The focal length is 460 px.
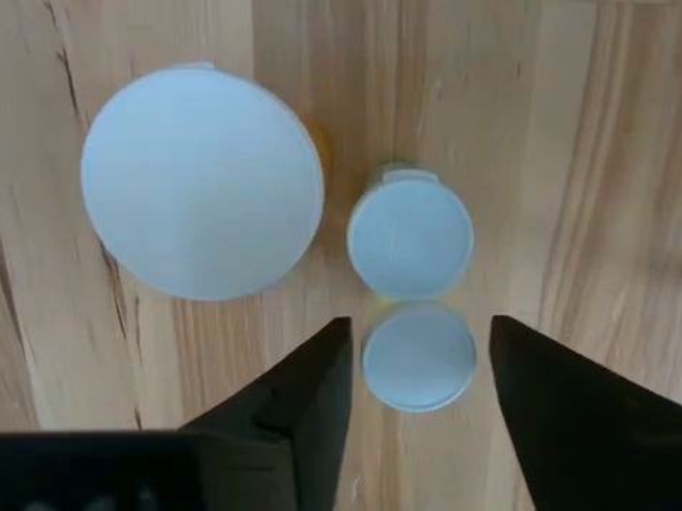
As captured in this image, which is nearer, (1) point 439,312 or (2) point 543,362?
(2) point 543,362

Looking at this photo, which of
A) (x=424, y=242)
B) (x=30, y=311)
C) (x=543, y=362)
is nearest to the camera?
(x=543, y=362)

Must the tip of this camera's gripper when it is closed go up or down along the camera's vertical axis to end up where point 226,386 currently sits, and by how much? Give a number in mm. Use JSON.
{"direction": "down", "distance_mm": 31}

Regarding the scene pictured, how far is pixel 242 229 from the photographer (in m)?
0.091

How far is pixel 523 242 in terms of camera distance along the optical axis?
0.156 metres

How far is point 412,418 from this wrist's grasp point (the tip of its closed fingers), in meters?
0.084

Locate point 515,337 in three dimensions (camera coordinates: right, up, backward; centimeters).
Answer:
(3.5, -1.6, -8.9)

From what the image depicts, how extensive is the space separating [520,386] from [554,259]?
87 mm

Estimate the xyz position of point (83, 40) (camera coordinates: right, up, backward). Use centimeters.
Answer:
(-7.8, 6.5, -14.7)

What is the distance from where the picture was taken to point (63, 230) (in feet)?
0.541

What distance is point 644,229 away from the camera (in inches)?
5.97

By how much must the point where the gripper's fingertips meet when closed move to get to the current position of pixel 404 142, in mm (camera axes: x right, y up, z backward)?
(-1, 55, -42)

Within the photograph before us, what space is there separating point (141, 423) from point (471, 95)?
0.171 metres

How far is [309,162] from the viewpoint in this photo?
0.089 metres

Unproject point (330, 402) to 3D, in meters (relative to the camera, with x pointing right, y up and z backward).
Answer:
(-0.002, -0.025, -0.078)

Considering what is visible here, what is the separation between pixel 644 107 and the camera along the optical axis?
0.140 meters

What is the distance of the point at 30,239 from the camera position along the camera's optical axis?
0.166 m

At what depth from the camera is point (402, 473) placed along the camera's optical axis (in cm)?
18.6

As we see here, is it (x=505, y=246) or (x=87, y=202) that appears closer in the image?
(x=87, y=202)

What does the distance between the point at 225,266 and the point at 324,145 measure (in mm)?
69

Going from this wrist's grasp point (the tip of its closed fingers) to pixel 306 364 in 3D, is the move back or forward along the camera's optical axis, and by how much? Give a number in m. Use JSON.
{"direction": "back", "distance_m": 0.027}

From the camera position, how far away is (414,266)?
98mm

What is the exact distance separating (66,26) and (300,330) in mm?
120

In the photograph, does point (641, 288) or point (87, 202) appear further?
point (641, 288)

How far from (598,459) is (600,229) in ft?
0.376

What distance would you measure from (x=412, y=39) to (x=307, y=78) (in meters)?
0.035

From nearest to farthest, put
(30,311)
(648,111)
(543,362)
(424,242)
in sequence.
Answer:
1. (543,362)
2. (424,242)
3. (648,111)
4. (30,311)
